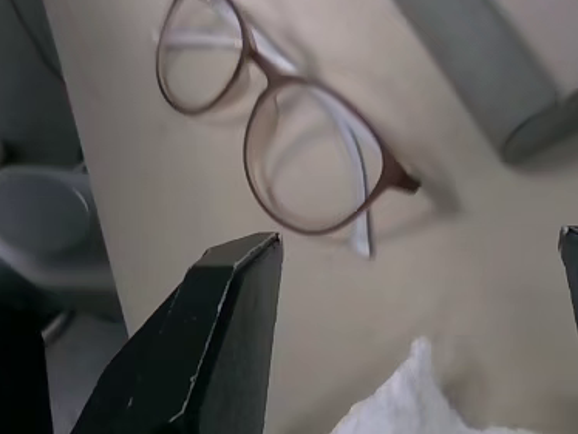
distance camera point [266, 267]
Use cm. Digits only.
8.9
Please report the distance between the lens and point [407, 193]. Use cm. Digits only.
19.6
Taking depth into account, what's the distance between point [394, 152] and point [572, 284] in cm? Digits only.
11.3
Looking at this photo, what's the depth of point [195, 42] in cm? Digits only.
22.7
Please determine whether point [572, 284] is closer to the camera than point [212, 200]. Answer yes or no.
yes
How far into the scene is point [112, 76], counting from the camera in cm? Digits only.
22.7
